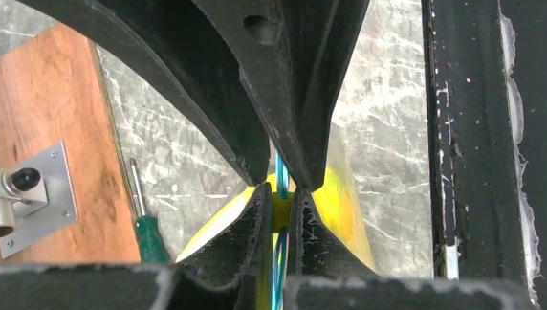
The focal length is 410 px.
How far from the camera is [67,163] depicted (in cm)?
47.7

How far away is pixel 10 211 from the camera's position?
1.372 feet

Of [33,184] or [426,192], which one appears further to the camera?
[33,184]

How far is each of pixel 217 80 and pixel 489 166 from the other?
11.31 inches

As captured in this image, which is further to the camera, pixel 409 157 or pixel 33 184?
pixel 33 184

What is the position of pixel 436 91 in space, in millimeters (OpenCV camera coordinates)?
(152, -59, 373)

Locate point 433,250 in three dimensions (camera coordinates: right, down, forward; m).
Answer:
(0.135, 0.080, 0.340)

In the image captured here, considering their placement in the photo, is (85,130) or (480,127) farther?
(85,130)

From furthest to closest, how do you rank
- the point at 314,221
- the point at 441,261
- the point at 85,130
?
the point at 85,130 → the point at 441,261 → the point at 314,221

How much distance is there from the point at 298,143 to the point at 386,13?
333 millimetres

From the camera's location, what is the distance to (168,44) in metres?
0.118

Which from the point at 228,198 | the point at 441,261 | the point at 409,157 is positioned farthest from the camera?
the point at 228,198

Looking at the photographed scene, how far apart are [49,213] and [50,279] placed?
0.486 m

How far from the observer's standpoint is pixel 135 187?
1.487 feet

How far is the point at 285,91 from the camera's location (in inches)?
4.42

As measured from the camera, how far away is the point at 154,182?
448mm

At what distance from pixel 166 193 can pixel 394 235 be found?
23.4 centimetres

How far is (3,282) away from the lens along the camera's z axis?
0.035m

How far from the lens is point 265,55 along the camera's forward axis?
4.05 inches

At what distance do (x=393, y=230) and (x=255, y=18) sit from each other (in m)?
0.298

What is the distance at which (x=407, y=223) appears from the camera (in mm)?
351

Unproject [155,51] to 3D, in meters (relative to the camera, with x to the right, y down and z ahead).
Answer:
(-0.032, -0.028, 0.114)

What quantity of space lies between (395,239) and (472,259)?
0.064 metres
